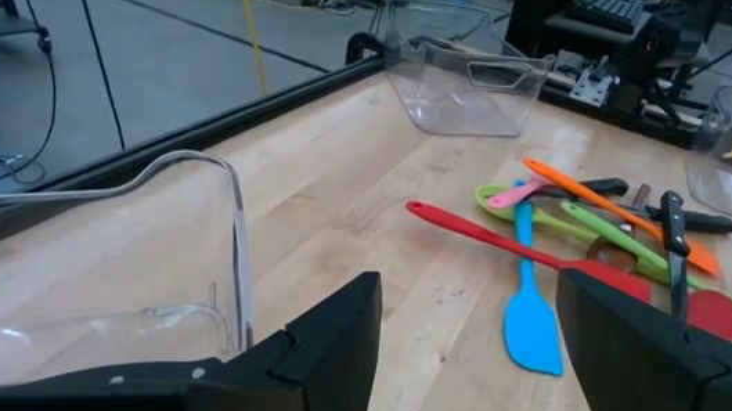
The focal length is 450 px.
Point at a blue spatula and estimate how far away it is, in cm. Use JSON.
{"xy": [529, 317], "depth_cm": 32.3}
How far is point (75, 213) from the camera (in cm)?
33.6
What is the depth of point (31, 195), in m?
0.320
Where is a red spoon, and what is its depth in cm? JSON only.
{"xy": [511, 245], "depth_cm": 36.6}
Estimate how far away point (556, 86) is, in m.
0.745
